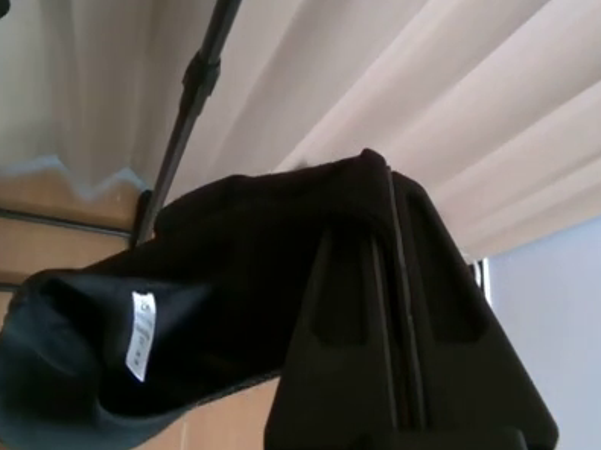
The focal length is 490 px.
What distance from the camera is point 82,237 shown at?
3.965 ft

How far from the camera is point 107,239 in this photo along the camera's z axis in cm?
122.8

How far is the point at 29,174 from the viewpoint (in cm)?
121.6

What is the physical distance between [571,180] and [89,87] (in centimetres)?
95.3

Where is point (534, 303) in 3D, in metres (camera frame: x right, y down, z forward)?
(0.641, 0.214, 1.308)

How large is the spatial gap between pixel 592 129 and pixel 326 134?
488 mm

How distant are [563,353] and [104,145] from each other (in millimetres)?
1172

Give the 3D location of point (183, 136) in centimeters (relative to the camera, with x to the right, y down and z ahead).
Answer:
(-14.0, -10.9, 61.4)

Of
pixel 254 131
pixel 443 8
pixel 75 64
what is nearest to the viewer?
pixel 443 8

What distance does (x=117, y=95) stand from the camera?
0.912 m

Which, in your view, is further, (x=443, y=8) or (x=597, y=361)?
(x=597, y=361)

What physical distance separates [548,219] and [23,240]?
1255 mm

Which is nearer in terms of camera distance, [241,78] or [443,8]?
[443,8]

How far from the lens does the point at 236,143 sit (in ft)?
3.622

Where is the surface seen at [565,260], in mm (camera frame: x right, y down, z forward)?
(690, 93, 1237)

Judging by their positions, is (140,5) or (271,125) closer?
(140,5)

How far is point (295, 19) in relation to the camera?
2.508 feet

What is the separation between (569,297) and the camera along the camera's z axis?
120.3cm

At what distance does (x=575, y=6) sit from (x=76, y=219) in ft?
3.635

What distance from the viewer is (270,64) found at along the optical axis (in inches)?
34.31

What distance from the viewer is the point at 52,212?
1.205 meters

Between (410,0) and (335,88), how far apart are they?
21.5 centimetres

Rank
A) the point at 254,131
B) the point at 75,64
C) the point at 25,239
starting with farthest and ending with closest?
1. the point at 25,239
2. the point at 254,131
3. the point at 75,64
